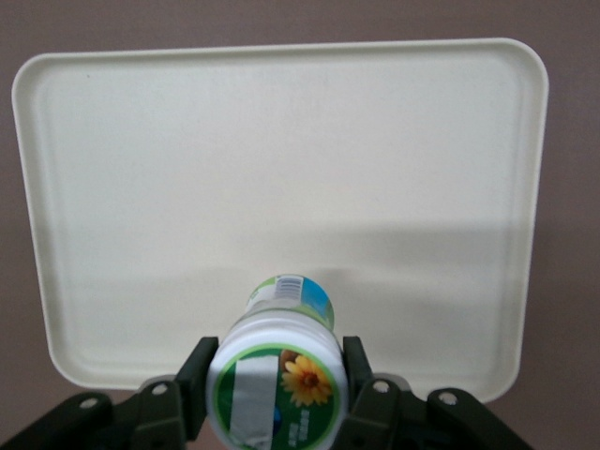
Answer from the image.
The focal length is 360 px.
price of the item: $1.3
What is the depth value of the green gum at 277,375 (metres)?
0.130

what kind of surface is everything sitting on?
it's a plain brownish surface.

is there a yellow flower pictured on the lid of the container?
yes, there's a yellow-orange flower on the lid.

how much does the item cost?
the item costs $1.3.

Could you estimate how far the surface at 224,151 is from the camera (metres)?
0.274

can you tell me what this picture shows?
a black gripper is holding a white container with a green, flower-decorated lid over an empty off-white tray.

